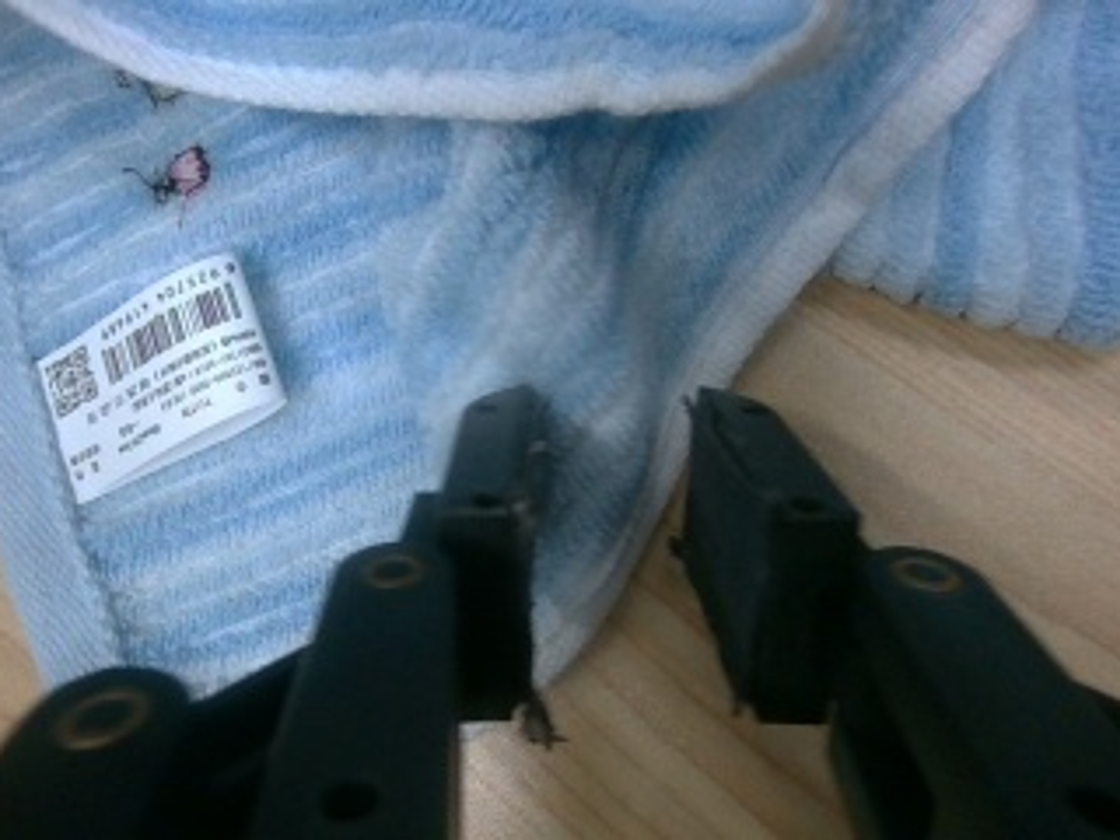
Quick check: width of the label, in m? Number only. 0.039
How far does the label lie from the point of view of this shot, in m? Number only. 0.126
